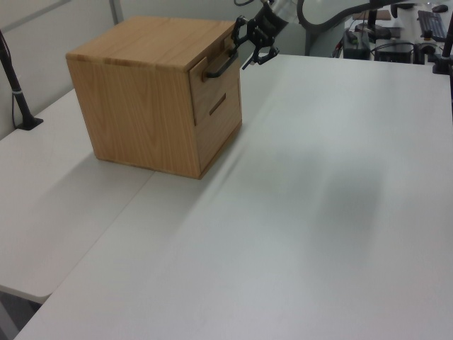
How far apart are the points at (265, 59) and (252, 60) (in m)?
0.036
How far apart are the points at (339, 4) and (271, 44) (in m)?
0.257
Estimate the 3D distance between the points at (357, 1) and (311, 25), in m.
0.102
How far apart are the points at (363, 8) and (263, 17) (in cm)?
26.4
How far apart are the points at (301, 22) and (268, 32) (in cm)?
14.3
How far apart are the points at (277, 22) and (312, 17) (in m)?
0.159
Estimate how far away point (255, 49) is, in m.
1.120
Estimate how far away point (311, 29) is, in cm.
93.0
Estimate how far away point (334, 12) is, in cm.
88.8
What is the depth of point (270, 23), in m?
1.051
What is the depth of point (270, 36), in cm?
107.8
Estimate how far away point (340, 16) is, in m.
0.893
